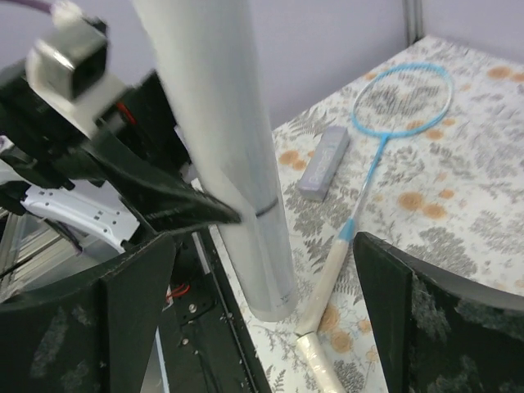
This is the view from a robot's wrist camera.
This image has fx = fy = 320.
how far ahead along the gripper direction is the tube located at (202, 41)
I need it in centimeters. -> 9.4 centimeters.
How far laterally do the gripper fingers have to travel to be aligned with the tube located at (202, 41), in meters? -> Something like 0.031 meters left.
